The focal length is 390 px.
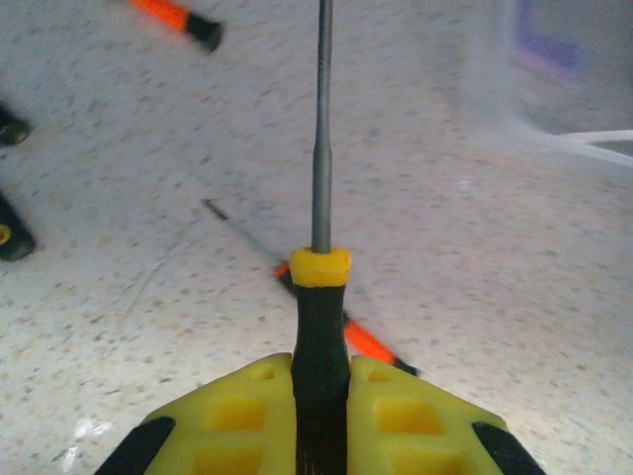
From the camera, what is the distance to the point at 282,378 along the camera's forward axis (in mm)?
77

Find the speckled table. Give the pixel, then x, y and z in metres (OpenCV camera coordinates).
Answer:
(495, 298), at (0.107, 0.037, 0.230)

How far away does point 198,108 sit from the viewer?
199 mm

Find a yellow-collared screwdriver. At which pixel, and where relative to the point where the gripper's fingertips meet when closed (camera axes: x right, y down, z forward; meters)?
[318,298], offset (-0.001, -0.022, -0.015)

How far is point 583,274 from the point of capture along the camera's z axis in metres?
0.245

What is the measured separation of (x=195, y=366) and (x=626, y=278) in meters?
0.275

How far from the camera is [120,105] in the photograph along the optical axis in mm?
191

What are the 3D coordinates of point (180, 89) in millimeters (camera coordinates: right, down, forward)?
(-70, -76, 198)

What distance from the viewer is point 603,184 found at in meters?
0.252

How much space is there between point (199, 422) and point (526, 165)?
0.244 metres

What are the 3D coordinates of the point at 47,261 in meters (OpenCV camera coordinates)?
(-0.127, 0.012, 0.180)

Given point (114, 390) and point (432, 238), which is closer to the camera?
point (114, 390)

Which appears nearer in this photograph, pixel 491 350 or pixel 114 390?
pixel 114 390

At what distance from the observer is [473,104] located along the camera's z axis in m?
0.234

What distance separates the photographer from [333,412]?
0.076 metres

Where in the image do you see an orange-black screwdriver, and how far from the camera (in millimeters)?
[368,342], 201 millimeters

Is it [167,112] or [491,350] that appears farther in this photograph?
[491,350]

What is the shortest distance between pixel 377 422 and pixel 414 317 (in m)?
0.162

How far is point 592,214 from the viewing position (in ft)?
0.817

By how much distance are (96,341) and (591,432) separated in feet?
0.962
